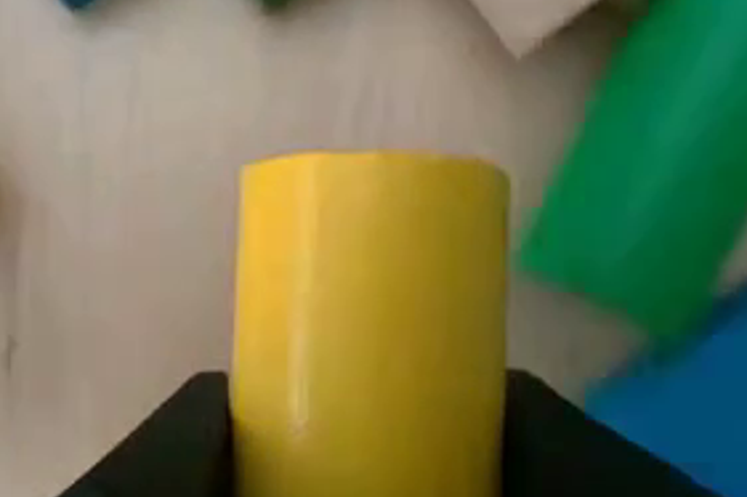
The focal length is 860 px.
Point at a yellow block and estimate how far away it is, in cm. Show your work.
Pixel: (370, 229)
Opposite edges: (236, 444), (499, 450)
Size in the image = √((499 - 236)² + (450 - 444)²) = 263 px
Actual size ≈ 2.6 cm
Depth = focal length · actual size / size in the image = 860 · 2.6 / 263 = 8.5 cm
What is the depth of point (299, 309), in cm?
8.1
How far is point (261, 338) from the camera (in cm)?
8.4
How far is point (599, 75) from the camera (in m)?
0.150
